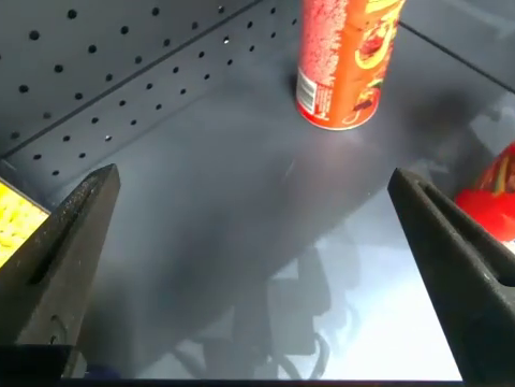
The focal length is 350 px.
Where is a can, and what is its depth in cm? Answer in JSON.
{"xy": [349, 26], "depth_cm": 19.8}
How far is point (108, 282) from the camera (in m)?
0.231
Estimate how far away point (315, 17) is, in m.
0.205
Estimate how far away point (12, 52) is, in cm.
18.8
